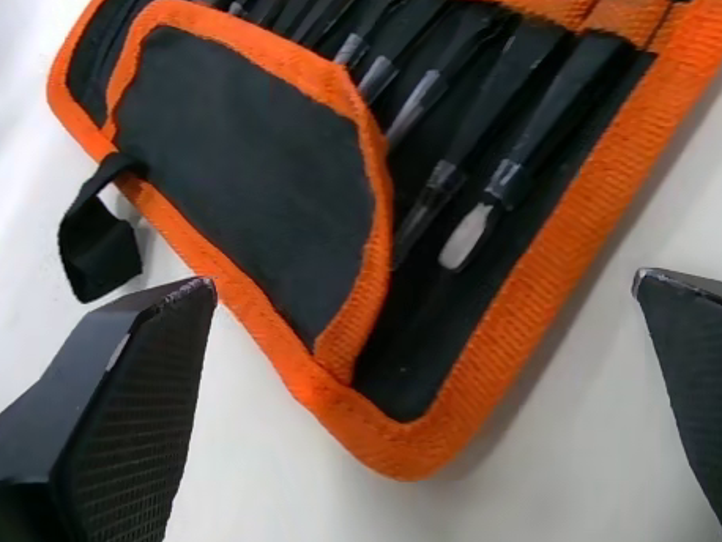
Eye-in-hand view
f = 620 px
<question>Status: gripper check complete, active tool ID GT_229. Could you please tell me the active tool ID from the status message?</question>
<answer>GT_229</answer>
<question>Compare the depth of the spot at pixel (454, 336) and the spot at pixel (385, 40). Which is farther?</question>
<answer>spot at pixel (385, 40)</answer>
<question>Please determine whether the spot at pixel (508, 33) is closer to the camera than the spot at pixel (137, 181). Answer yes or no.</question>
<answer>yes</answer>
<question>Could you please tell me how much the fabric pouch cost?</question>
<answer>I'm afraid the photo can't tell me what the pouch cost.</answer>
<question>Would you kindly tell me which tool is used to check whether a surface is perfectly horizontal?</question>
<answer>A spirit level</answer>
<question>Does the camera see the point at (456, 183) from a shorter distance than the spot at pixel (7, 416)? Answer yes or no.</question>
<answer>no</answer>
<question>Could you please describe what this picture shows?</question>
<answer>A black fabric tool roll with orange edging lies open on a white surface, holding several slim dark tools, with black gripper fingers visible at the left and right edges.</answer>
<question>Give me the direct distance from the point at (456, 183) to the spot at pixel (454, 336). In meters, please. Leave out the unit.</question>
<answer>0.029</answer>
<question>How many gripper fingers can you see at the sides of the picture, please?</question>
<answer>There are two gripper fingers in view.</answer>
